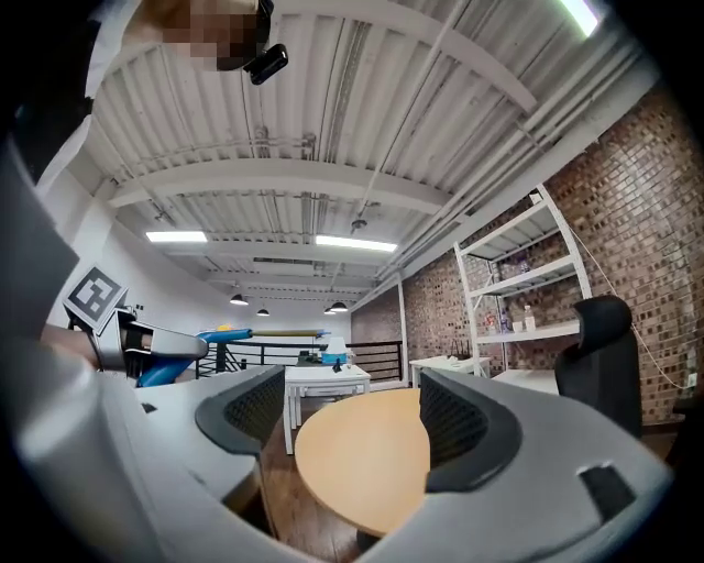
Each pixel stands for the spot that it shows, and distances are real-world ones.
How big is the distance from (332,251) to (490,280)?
2.798m

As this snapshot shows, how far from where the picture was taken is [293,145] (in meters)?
1.455

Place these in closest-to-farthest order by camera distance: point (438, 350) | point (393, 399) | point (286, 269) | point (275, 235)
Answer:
point (393, 399), point (438, 350), point (275, 235), point (286, 269)

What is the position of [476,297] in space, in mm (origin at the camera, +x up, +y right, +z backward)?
(-239, 1652, -1926)

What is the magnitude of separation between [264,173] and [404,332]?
3659mm

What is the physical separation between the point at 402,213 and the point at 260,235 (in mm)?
2691

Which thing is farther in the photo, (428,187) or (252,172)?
(428,187)

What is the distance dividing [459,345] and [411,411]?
1.950 metres

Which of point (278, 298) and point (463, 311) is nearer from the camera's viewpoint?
point (463, 311)

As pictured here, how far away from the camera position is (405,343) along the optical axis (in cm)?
338.2

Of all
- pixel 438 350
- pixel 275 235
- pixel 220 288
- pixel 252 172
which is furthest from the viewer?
pixel 220 288

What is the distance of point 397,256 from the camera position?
10.307ft

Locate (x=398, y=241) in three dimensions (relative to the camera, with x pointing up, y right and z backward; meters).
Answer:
(0.820, 0.968, -3.441)

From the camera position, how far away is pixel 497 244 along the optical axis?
1.312 metres

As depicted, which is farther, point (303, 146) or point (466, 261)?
point (466, 261)

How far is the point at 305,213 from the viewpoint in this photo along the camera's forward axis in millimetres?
2548

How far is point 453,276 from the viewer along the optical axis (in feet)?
7.789

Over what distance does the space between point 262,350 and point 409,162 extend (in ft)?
12.599

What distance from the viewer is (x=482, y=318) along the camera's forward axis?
1792 millimetres

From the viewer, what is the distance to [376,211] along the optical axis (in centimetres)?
257.9

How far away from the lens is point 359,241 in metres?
2.276

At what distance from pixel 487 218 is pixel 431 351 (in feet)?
7.527

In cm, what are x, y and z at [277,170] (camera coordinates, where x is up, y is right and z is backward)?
(116.0, -80.7, -150.0)
